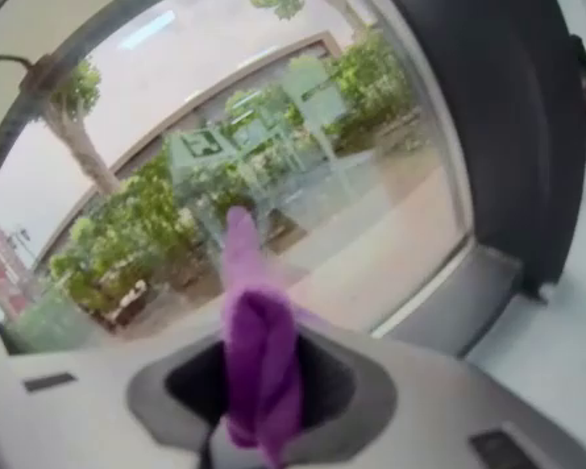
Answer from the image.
What's the distance to the spot at pixel <365, 365> from the camera position? 2.2 inches.
Give me the direct distance from the spot at pixel <365, 365> to the spot at pixel <216, 341>. 2.2 inches.
Give an estimate of the distance between the spot at pixel <339, 348> and the spot at pixel <310, 345>. 0.5 inches.
I'm wondering how far the spot at pixel <242, 401> is from the spot at pixel <213, 384>. 0.6 inches.
How far is the spot at pixel <213, 384> from where the picture was taken? 2.7 inches.
Give me the depth of the spot at pixel <216, 341>. 2.8 inches.
